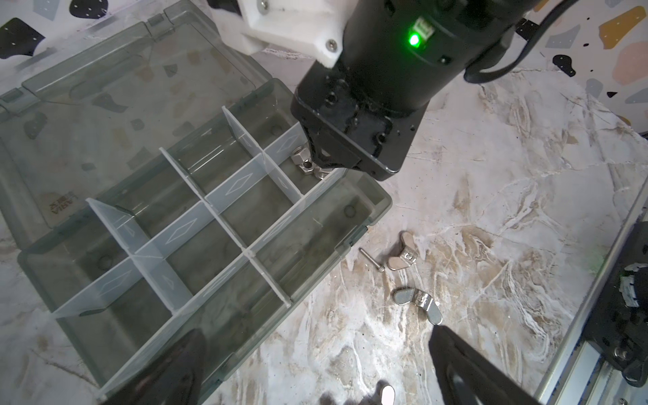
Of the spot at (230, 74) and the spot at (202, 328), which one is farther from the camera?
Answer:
The spot at (230, 74).
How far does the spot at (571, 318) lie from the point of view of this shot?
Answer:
289 millimeters.
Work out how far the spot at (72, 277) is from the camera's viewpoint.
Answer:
231 millimeters.
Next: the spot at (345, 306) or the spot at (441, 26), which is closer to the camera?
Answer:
The spot at (441, 26).
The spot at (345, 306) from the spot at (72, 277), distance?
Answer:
285 millimeters.
